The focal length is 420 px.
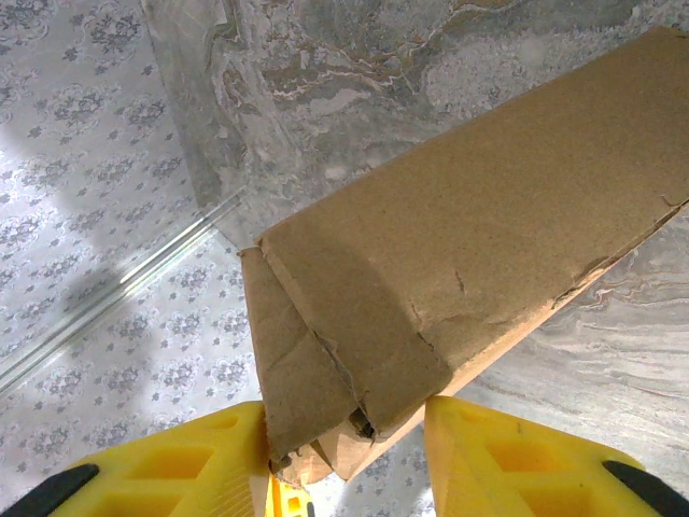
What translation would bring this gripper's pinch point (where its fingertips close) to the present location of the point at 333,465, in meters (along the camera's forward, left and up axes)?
(0.004, 0.004, -0.012)

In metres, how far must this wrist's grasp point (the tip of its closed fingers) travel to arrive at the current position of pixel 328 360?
0.01

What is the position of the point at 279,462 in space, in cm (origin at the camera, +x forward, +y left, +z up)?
(8.2, 1.3, -4.0)

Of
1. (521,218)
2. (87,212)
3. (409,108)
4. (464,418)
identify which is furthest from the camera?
(87,212)

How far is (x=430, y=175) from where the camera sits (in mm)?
114

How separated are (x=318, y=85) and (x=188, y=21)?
0.15 m

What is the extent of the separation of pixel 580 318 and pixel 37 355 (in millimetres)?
766

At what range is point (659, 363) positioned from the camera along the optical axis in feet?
0.80

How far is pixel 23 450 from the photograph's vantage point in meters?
0.63

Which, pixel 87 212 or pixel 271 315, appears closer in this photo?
pixel 271 315

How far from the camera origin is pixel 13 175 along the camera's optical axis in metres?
0.42

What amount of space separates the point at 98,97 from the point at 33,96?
63mm

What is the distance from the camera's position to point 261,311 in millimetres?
98

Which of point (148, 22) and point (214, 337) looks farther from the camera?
point (214, 337)

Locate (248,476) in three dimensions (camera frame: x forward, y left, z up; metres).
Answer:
(0.071, 0.017, -0.037)

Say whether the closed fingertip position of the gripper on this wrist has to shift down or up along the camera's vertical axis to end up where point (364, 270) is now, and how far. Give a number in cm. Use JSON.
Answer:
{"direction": "up", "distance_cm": 3.3}

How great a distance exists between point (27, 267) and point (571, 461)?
2.132ft

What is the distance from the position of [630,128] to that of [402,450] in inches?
28.28

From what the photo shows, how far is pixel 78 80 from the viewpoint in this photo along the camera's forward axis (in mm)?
404

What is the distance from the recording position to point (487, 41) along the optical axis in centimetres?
18.8

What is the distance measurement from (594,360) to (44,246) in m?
0.61

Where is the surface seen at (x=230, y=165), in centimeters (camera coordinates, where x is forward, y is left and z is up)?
(51.6, 14.1, 11.5)

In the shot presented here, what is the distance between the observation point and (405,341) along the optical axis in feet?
0.30

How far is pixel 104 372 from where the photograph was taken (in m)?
0.69

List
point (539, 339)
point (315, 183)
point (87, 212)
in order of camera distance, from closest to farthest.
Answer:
1. point (539, 339)
2. point (315, 183)
3. point (87, 212)

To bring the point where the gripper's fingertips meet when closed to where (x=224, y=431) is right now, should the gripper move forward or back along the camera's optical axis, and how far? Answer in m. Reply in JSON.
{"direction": "back", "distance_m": 0.018}
